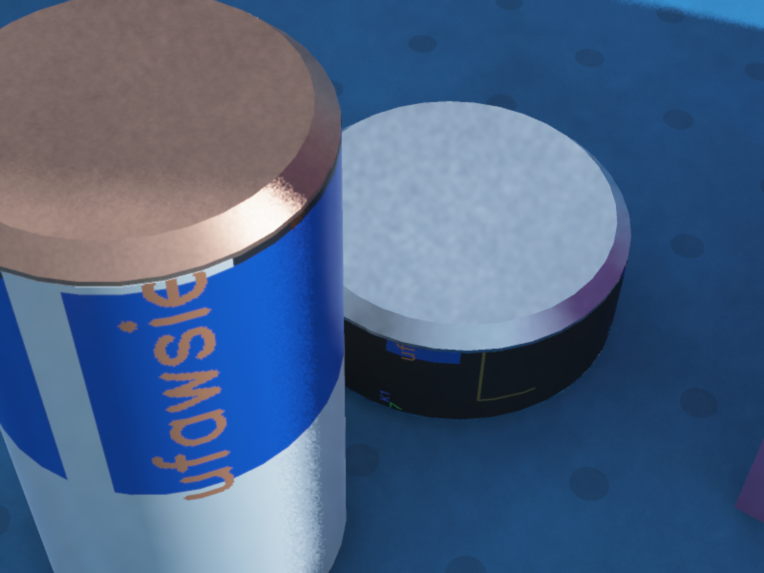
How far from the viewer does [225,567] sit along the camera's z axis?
0.229 meters

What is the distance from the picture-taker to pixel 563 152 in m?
0.310

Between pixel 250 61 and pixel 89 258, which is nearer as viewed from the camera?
pixel 89 258

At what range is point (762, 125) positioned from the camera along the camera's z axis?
37.2 centimetres

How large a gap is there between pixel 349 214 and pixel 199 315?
0.121 meters

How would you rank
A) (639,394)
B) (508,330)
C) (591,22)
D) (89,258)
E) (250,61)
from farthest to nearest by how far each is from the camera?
(591,22)
(639,394)
(508,330)
(250,61)
(89,258)

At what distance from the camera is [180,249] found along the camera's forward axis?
16.8cm

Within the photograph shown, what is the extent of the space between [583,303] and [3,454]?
0.459 ft

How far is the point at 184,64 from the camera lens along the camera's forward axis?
0.630ft

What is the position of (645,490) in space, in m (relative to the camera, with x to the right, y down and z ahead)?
(0.061, 0.047, 0.284)

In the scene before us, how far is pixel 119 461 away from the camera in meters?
0.199

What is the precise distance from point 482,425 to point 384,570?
0.046 metres

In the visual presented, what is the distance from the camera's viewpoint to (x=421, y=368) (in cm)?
27.8

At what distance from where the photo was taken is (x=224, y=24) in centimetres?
19.9

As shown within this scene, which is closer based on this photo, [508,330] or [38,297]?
[38,297]

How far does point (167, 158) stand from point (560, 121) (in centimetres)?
21.4

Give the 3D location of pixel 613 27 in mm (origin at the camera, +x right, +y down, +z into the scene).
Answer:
(76, -86, 403)
